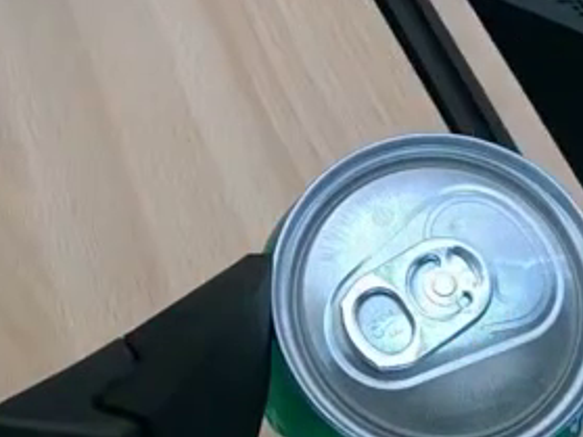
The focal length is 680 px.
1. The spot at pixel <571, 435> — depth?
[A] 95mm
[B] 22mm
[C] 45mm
A
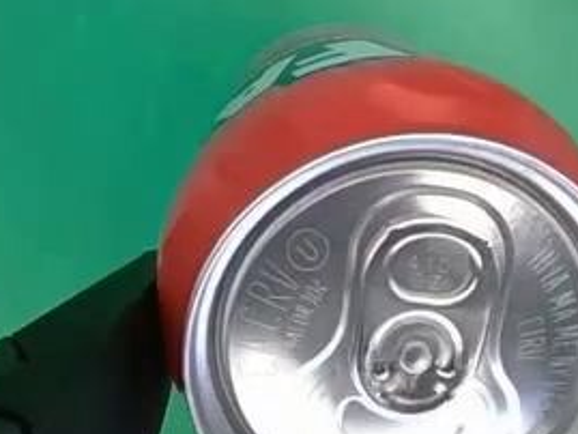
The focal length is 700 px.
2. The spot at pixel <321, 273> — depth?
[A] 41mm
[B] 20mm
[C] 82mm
C
